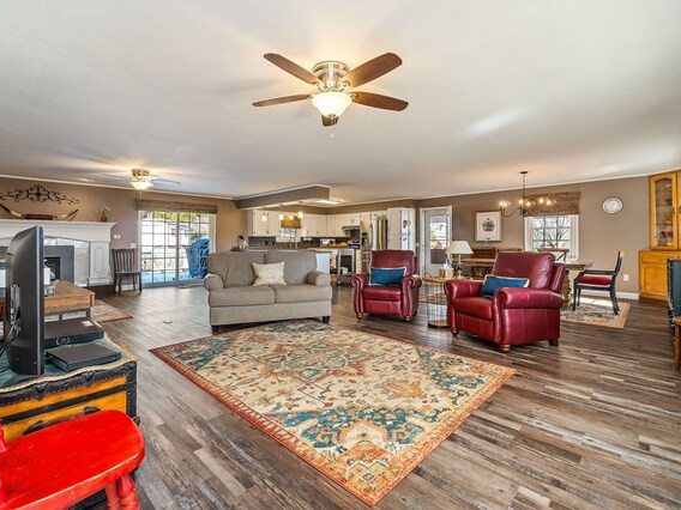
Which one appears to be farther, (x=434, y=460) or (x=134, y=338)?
(x=134, y=338)

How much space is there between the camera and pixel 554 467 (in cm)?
174

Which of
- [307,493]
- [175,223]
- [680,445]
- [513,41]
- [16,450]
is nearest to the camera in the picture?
[16,450]

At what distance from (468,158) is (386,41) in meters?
3.43

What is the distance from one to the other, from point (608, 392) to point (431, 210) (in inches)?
291

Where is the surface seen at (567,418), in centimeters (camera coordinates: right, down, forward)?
(140, 101, 220)

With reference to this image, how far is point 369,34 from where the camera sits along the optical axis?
2143mm

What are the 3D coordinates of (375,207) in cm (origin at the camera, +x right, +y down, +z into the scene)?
(104, -140, 1048)

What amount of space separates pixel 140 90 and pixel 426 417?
3279 millimetres

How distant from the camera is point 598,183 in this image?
7014 millimetres

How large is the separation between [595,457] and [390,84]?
275 centimetres

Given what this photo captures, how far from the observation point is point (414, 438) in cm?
196

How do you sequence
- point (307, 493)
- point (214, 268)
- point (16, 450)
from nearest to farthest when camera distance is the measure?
point (16, 450) → point (307, 493) → point (214, 268)

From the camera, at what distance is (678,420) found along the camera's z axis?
2.16 m

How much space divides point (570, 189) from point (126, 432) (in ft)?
27.6

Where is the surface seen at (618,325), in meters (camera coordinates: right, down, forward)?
(3.52, 0.89, 4.55)

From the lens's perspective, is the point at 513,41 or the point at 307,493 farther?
the point at 513,41

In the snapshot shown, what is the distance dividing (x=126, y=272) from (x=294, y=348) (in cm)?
564

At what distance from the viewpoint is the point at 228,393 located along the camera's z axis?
8.24 ft

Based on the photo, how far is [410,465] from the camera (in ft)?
5.71

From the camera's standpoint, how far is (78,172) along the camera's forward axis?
6165 millimetres

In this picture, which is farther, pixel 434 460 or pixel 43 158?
pixel 43 158

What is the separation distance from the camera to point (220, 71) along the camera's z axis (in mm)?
2600
